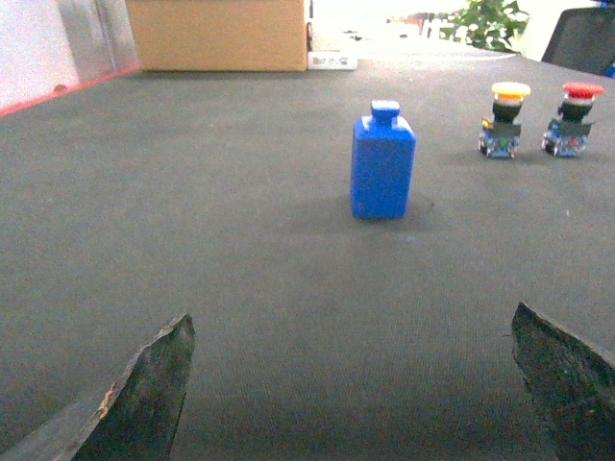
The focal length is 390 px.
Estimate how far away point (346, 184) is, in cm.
39.5
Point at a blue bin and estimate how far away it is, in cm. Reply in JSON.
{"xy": [385, 139], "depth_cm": 29.7}
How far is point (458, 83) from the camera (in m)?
0.93
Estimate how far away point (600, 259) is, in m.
0.28
